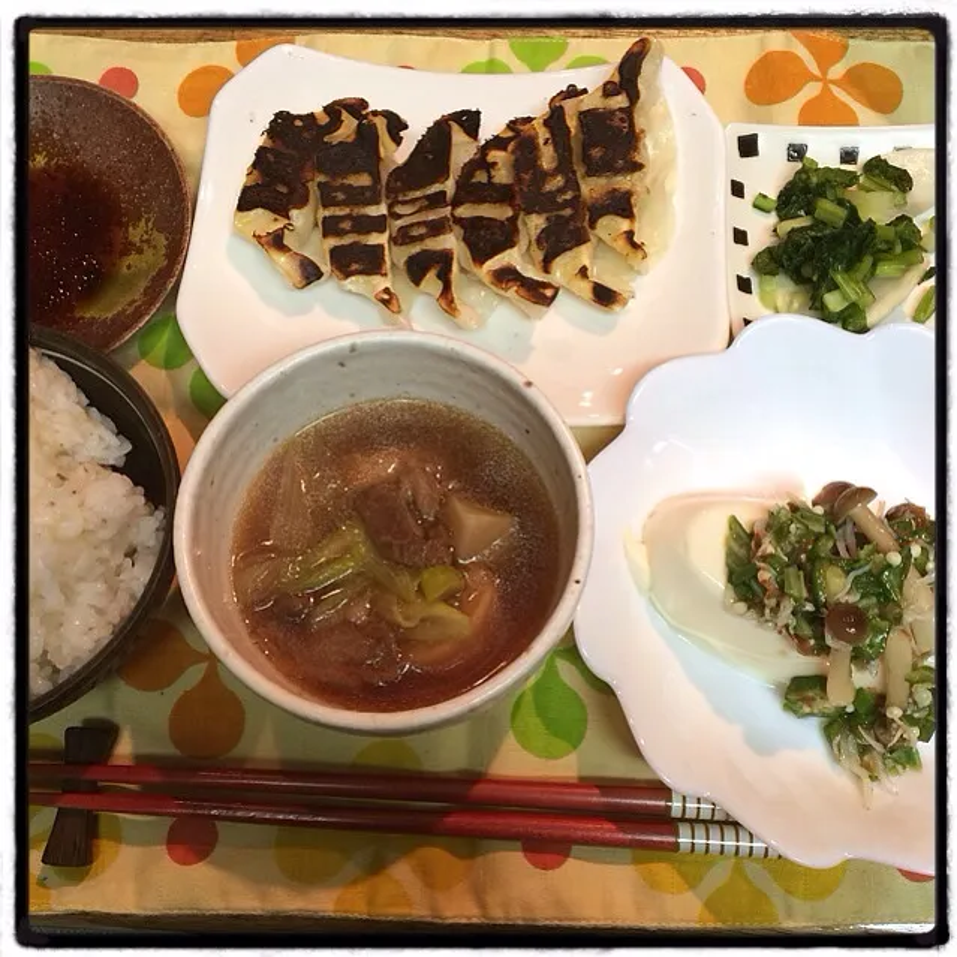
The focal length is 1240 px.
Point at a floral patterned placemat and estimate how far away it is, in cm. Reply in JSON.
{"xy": [502, 736], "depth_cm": 39.0}
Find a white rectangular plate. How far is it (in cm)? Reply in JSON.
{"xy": [545, 348], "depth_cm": 41.9}
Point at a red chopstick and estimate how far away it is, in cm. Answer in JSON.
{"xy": [438, 821], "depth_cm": 37.5}
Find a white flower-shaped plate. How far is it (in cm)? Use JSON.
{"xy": [760, 447], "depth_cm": 41.4}
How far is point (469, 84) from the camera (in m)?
0.45
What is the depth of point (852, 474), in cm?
41.4
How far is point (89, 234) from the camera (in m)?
0.43
